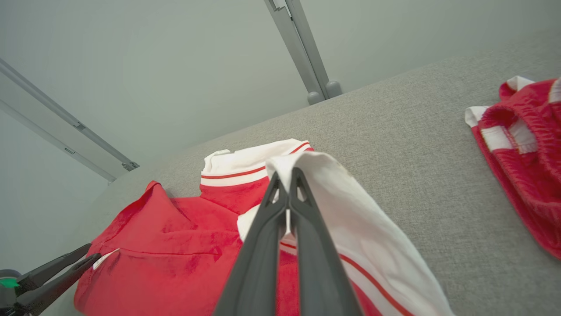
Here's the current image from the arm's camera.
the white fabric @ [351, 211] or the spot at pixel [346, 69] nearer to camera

The white fabric @ [351, 211]

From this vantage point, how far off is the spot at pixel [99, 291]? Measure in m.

0.235 m

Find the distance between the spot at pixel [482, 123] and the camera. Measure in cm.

16.0 cm

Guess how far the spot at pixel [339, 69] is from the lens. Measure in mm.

580 mm

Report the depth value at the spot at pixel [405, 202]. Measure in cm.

16.6 cm

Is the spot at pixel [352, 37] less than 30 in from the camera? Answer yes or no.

Yes

